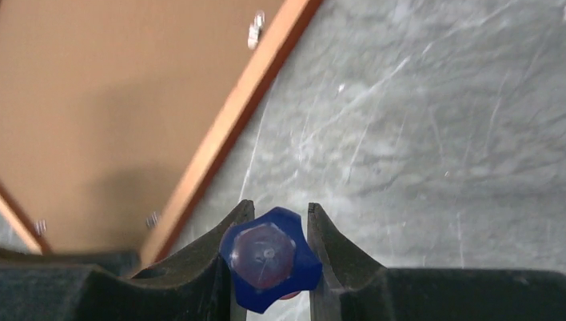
Distance of point (216, 121) from the lens? Reply in plain English. Answer: The distance between the lens and point (216, 121) is 267mm.
Give an estimate of the distance between point (502, 18) and the blue screwdriver near (269, 259). Reply in plain English. Answer: As the crow flies, point (502, 18) to the blue screwdriver near (269, 259) is 197mm.
How far is the blue screwdriver near (269, 259) from me, looking through this camera? Reply in plain English. Answer: The camera's distance to the blue screwdriver near (269, 259) comes out to 86mm.
